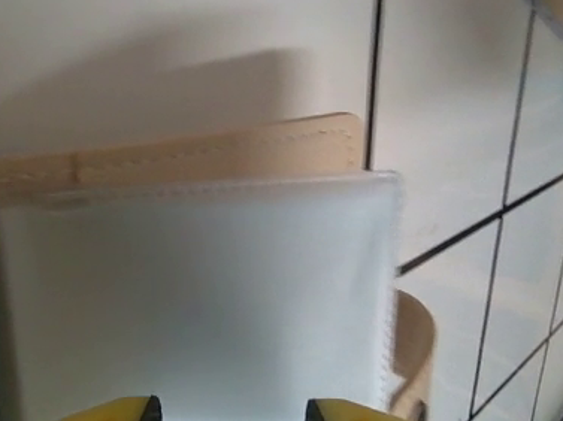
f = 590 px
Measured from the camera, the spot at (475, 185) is 8 inches away.
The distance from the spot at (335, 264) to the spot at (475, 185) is 5 inches.
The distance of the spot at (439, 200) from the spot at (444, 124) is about 1 inch.
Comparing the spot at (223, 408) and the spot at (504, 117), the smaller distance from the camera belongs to the spot at (223, 408).
